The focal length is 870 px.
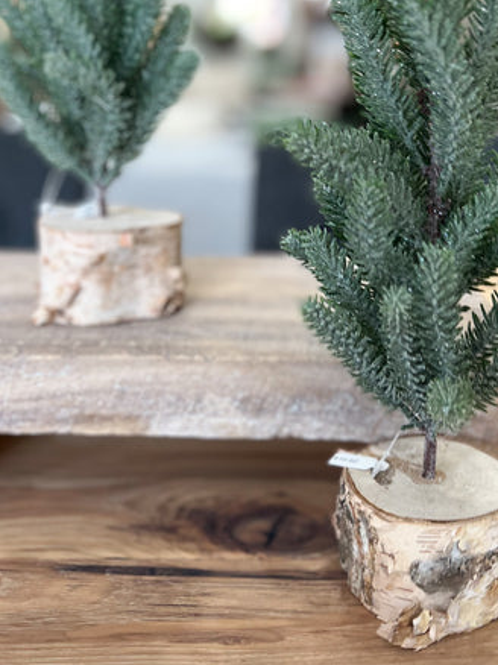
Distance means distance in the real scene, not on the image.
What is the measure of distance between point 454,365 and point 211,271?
42 centimetres

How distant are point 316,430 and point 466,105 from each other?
0.94ft

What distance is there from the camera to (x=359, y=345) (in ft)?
1.76

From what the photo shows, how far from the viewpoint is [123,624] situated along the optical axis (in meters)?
0.54

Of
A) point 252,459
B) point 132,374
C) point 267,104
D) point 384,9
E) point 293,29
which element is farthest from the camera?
point 293,29

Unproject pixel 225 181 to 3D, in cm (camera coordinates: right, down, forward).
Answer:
(-6, -36, 203)

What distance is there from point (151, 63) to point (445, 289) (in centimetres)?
36

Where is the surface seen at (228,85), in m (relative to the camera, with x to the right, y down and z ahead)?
(-0.08, -0.95, 3.29)

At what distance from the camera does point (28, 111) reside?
0.71 m

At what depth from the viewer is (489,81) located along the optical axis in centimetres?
49

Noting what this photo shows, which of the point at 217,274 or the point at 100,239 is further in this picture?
the point at 217,274

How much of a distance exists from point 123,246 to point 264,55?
9.61 feet

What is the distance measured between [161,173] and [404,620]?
1.62 meters

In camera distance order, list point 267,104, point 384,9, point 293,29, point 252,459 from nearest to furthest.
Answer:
point 384,9, point 252,459, point 267,104, point 293,29

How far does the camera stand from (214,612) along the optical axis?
553 millimetres

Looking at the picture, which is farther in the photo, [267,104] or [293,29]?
[293,29]

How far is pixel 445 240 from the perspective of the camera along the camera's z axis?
50 centimetres

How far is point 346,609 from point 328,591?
22mm

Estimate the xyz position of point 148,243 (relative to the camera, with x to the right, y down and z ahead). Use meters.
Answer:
(-0.08, -0.07, 0.71)

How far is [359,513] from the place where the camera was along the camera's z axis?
20.9 inches

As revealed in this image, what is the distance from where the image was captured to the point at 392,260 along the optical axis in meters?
0.50

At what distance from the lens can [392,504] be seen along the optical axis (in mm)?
522

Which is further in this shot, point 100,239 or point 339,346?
point 100,239
